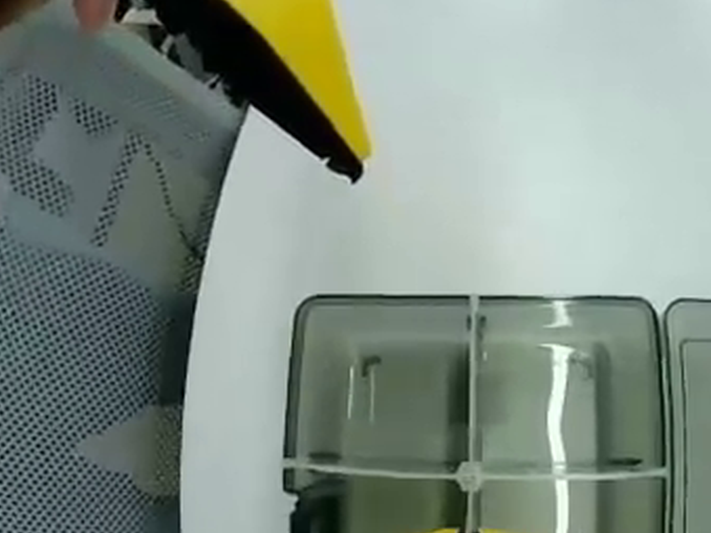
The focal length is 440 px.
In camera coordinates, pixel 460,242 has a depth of 19 cm.
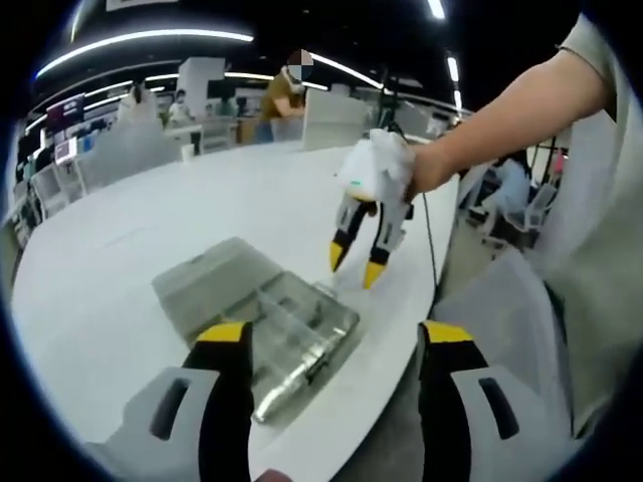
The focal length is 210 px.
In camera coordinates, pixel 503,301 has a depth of 18 cm.
